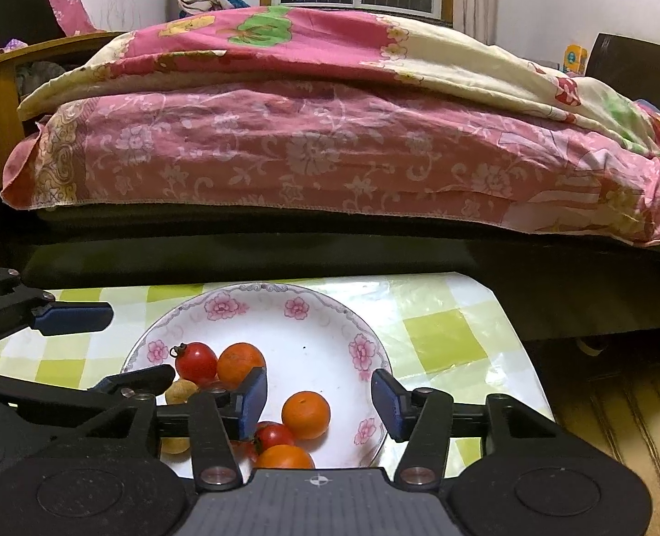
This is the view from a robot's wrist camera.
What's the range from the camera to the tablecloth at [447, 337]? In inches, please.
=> 10.1
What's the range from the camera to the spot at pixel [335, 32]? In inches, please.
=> 11.8
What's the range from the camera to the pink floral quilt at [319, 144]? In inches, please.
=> 10.3
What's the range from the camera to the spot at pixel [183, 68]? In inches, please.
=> 10.1
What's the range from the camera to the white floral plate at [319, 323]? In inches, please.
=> 9.7
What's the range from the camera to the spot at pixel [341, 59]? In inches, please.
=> 10.7
